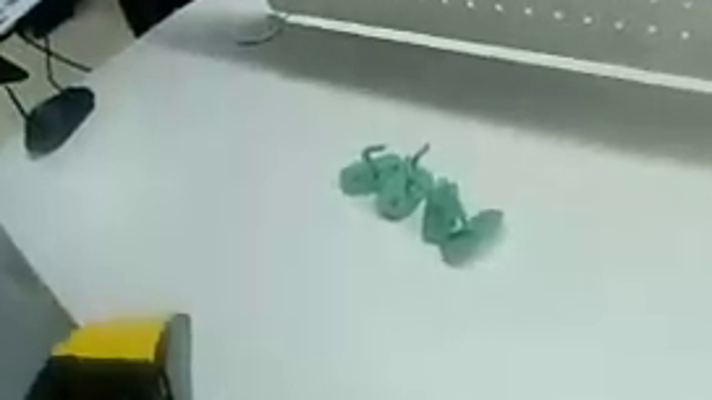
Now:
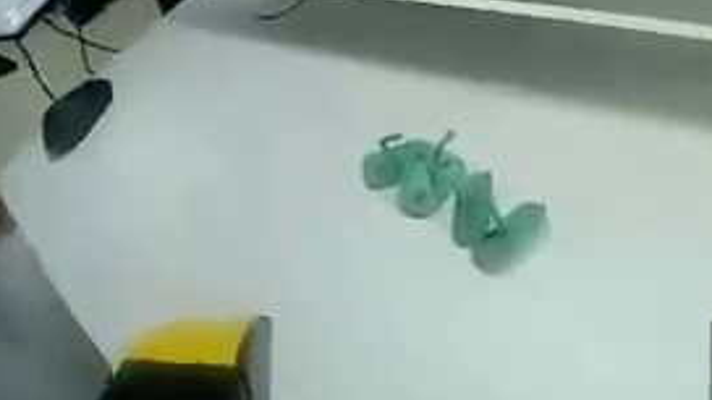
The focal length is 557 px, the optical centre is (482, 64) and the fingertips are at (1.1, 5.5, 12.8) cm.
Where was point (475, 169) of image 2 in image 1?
[443, 180]
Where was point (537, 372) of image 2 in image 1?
[499, 349]
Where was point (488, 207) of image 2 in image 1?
[455, 211]
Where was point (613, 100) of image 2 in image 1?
[563, 131]
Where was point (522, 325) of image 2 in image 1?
[484, 315]
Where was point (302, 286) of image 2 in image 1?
[277, 279]
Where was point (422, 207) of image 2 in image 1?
[397, 211]
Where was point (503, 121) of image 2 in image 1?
[469, 140]
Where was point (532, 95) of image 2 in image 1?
[490, 124]
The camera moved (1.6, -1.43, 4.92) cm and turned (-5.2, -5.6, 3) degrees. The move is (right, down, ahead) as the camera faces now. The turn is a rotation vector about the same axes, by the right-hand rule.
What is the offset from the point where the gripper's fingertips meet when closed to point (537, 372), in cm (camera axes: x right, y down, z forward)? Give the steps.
Match in image 1: (499, 349)
Lens distortion: noticeable, but triangulation still works here
Corrected for the turn = (499, 349) rotated by (5.2, 5.6, -3) degrees = (565, 287)
Parallax in y = 287 − 372 = -85 px
Pixels from centre = 287 − 64 = 223 px
Depth = (focal length × move down − pixels from centre × move ahead) ÷ parallax = (557 × (-1.43) − 223 × 4.92) ÷ (-85) = (-796.51 − 1097.16) ÷ (-85) = -1893.67 ÷ (-85) = 22.3 cm
Right of the camera ≈ 2.5 cm
Down from the camera ≈ 13.9 cm
From the fingertips = (right, down, depth) − fingertips = (2.5, 13.9, 22.3) − (1.1, 5.5, 12.8) = (1.4, 8.4, 9.5) cm
Between the fingers? no
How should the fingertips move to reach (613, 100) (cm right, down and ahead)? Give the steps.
Match in image 1: (563, 131)
Lens distortion: small
Corrected for the turn = (563, 131) rotated by (5.2, 5.6, -3) degrees = (621, 75)
Parallax in y = 75 − 100 = -25 px
Pixels from centre = 75 − 64 = 11 px
Depth = (focal length × move down − pixels from centre × move ahead) ÷ parallax = (557 × (-1.43) − 11 × 4.92) ÷ (-25) = (-796.51 − 54.12) ÷ (-25) = -850.63 ÷ (-25) = 34.0 cm
Right of the camera ≈ 8.2 cm
Down from the camera ≈ 2.3 cm
From the fingertips = (right, down, depth) − fingertips = (8.2, 2.3, 34.0) − (1.1, 5.5, 12.8) = (7.1, -3.2, 21.2) cm
Between the fingers? no
